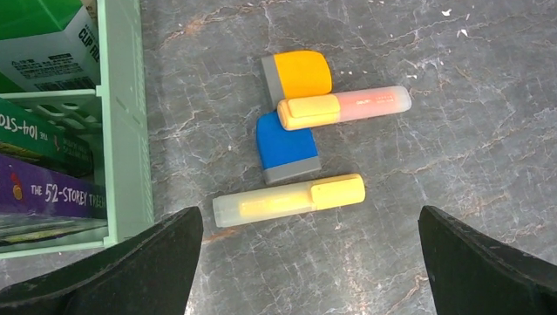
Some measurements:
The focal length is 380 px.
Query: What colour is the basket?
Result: light green
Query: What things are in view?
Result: two highlighters, two erasers, a basket of boxes
Query: What's the camera's distance to the blue eraser located at x=286, y=142 in inches?
Result: From the viewpoint of this photo, the blue eraser located at x=286, y=142 is 11.2 inches away.
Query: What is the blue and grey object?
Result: an eraser
